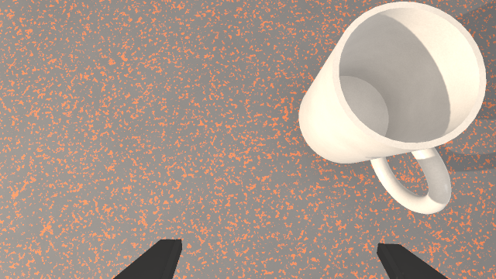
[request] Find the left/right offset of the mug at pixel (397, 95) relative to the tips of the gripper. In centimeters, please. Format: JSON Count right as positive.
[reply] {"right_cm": 8.7}
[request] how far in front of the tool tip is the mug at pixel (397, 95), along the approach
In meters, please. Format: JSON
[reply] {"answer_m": 0.114}
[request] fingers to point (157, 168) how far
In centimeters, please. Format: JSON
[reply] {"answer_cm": 13.9}
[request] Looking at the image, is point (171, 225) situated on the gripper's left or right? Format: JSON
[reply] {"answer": "left"}
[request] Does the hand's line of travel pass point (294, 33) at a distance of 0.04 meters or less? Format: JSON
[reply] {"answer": false}
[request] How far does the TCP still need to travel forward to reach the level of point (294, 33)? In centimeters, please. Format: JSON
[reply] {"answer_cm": 16.0}
